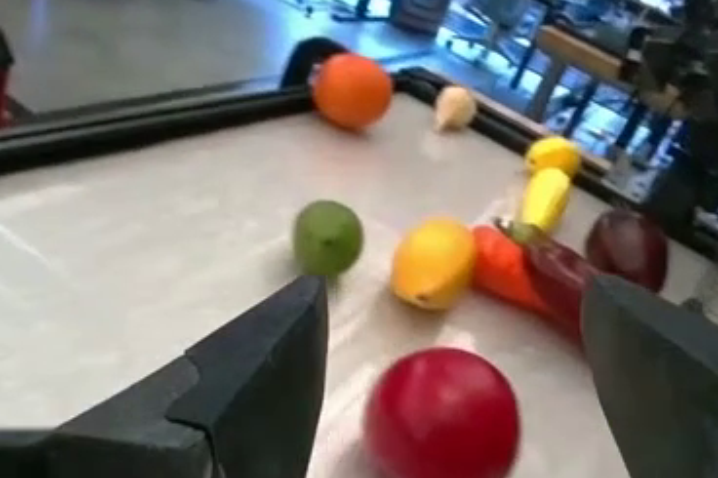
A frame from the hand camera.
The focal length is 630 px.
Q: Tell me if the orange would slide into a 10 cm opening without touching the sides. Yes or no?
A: Yes.
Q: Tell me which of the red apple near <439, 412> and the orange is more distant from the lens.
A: Of the red apple near <439, 412> and the orange, the one with the larger depth is the orange.
